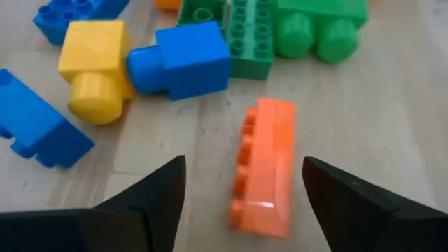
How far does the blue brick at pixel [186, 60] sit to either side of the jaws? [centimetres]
left 3.2

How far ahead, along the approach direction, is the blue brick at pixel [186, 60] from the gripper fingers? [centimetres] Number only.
3.6

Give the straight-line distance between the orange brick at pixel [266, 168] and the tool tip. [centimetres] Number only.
0.9

